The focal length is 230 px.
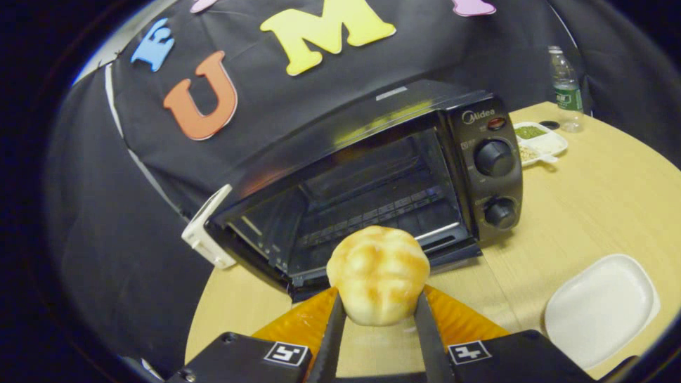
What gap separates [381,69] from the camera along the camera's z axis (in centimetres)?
53.0

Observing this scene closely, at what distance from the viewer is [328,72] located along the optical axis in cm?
55.6

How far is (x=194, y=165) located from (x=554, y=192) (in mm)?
963

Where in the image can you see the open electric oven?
[376, 182]

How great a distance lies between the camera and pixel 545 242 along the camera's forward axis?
7.09 inches

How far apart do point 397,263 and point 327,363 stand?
0.263 ft

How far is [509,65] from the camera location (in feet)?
1.43

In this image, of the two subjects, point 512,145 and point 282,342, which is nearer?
point 282,342

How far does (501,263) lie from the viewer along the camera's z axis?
0.659ft

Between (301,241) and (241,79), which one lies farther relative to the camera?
(241,79)

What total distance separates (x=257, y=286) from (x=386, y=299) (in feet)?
1.22

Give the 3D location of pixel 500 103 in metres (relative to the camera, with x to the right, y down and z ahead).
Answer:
(0.122, -0.083, 0.133)

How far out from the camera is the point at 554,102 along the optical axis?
441mm

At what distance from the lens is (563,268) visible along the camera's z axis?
0.14 m

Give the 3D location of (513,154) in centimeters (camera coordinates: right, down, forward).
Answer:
(14.8, -3.9, 15.1)

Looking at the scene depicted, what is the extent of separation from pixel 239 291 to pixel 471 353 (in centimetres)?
47.9

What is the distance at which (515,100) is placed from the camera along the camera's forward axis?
488mm

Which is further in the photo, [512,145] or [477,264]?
[477,264]

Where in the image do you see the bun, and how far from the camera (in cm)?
(378, 274), 12.4 cm
